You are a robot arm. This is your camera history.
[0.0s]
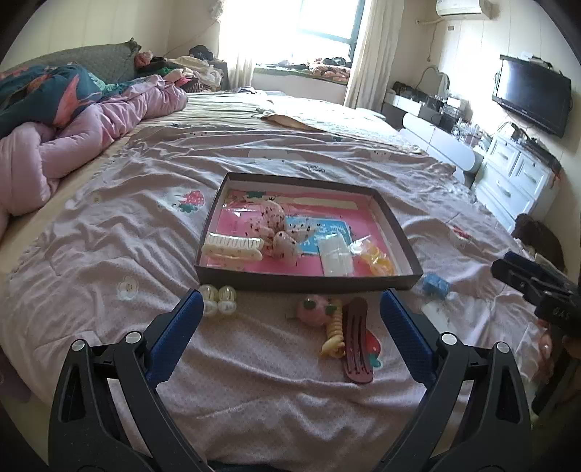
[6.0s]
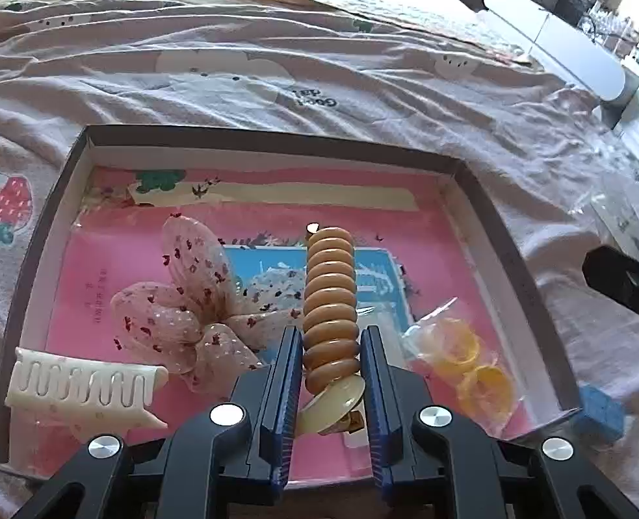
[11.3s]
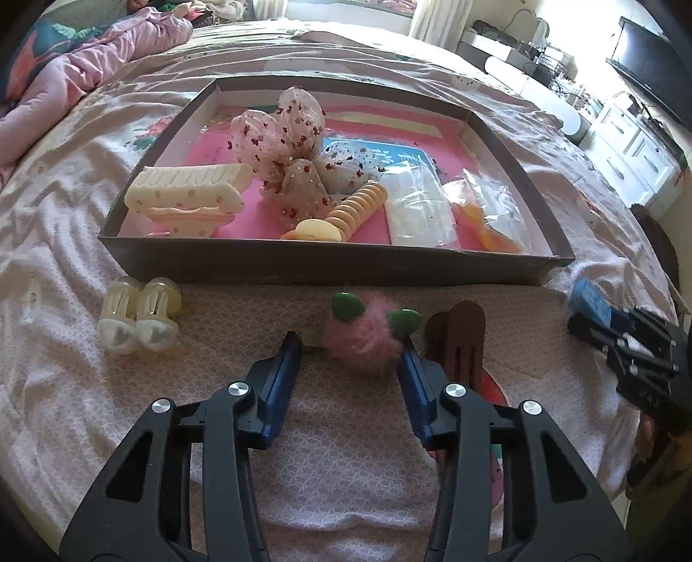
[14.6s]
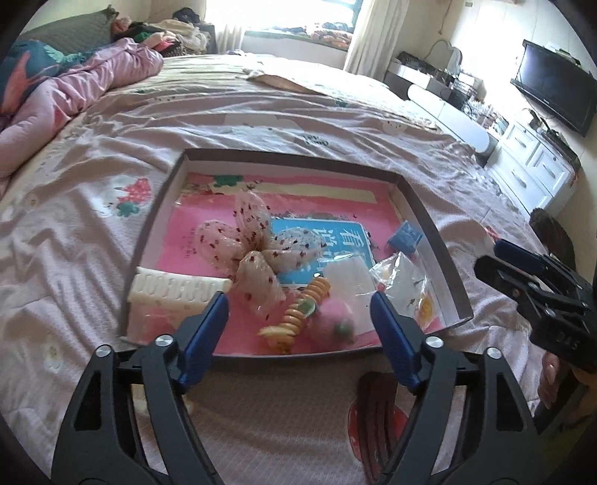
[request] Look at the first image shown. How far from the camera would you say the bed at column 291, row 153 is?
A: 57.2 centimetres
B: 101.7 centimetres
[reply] A
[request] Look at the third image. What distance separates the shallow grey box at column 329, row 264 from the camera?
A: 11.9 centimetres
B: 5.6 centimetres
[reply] A
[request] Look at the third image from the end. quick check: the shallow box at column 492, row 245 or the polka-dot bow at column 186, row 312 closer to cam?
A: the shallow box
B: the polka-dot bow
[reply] B
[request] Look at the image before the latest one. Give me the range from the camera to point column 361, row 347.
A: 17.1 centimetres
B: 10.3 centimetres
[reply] B
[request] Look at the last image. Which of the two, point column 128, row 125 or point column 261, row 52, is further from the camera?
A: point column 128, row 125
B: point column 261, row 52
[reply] B
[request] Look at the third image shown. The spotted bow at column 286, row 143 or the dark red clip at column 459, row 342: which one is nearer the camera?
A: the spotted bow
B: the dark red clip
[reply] B
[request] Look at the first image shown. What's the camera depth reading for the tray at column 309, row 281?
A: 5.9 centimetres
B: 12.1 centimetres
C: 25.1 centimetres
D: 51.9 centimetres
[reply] C
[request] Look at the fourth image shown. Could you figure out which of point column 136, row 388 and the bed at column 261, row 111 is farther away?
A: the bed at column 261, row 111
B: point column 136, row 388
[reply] A
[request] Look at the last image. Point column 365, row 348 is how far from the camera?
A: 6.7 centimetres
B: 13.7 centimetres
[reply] B
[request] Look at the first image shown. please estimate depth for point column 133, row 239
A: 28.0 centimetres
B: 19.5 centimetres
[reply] A
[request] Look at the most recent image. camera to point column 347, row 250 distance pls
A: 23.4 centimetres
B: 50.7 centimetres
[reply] A
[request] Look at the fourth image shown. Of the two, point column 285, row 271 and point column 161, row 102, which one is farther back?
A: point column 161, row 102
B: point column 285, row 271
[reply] A
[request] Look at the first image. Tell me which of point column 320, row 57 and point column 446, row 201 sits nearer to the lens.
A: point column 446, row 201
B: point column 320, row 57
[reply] A
